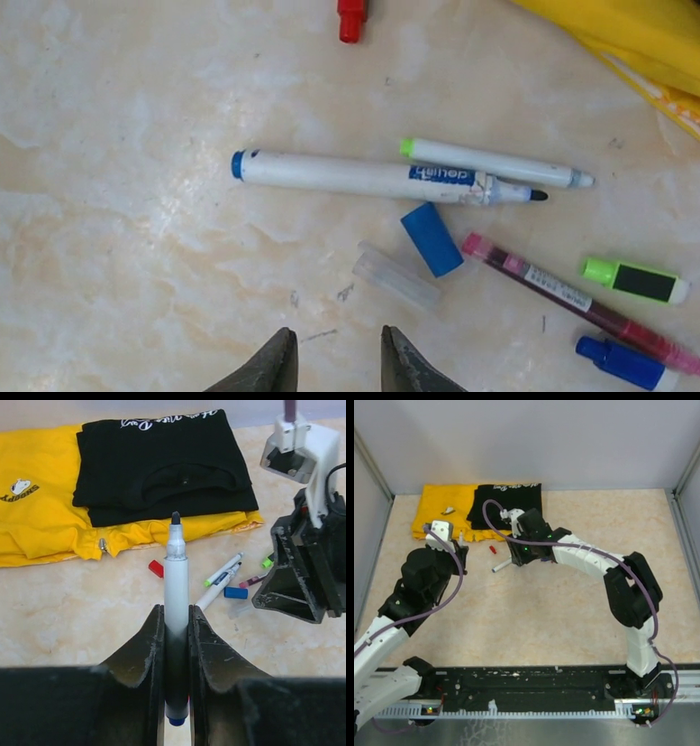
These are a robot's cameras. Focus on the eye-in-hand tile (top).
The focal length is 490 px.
the blue cap at (432,237) lateral displacement = Right by 0.04 meters
gripper tip distance to the maroon pen at (583,303) = 0.12 meters
